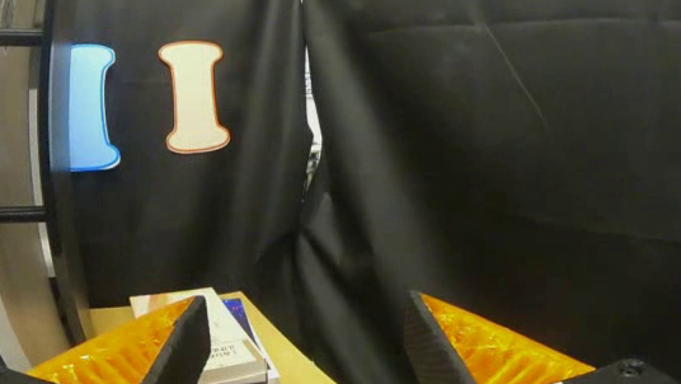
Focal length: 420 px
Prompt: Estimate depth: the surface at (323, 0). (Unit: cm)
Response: ~96.4cm.

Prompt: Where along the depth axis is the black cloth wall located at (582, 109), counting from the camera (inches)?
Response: ~20.9in.

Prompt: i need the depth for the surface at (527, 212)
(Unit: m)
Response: ~0.644m.

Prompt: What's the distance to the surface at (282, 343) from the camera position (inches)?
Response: ~32.3in.

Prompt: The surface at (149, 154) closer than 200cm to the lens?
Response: Yes.

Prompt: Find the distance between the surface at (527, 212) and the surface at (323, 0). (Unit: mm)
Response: ~789mm.

